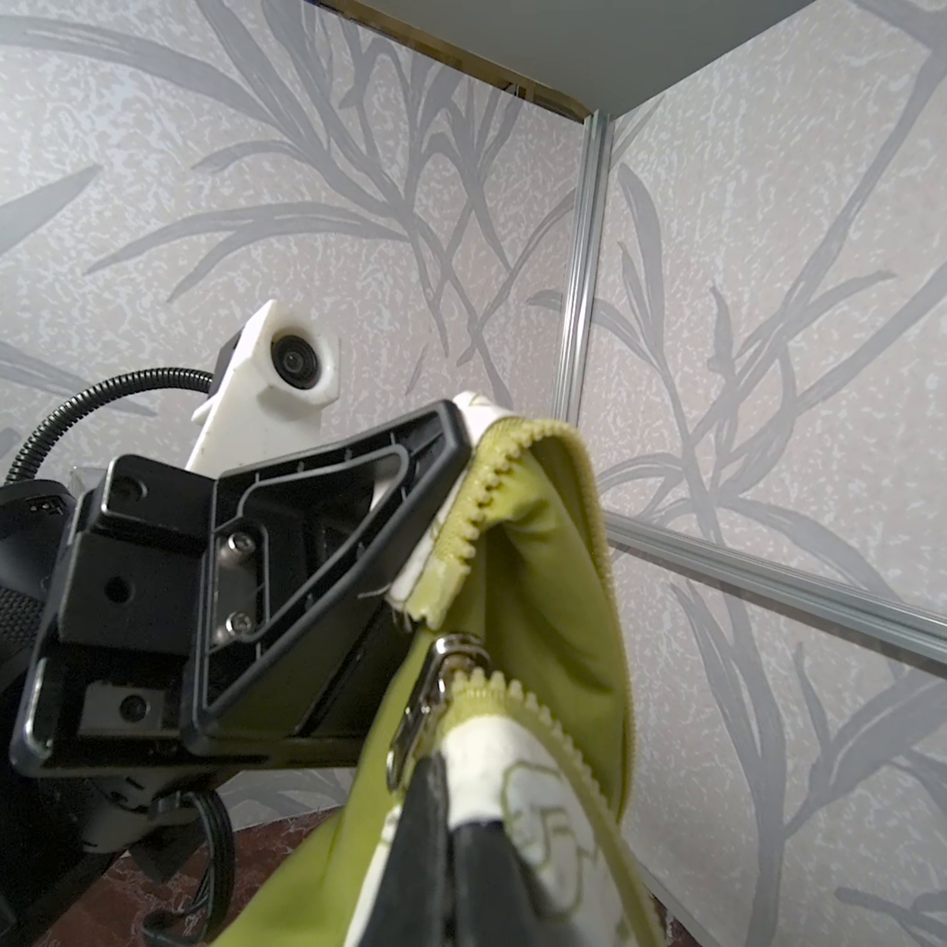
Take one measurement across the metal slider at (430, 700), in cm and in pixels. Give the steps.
Physical span ≈ 3.0 cm
Opposite edges: (386, 764), (475, 637)
Span in the image = √((475 − 386)² + (764 − 637)²) = 155 px
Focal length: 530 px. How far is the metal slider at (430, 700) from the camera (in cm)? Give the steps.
Depth = focal length × physical span / span in the image = 530 × 3.0 / 155 = 10.3 cm
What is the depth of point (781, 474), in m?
0.564
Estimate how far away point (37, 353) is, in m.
0.562
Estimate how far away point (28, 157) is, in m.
0.535
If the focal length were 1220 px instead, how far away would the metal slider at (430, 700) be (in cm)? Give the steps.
Depth = focal length × physical span / span in the image = 1220 × 3.0 / 155 = 23.6 cm
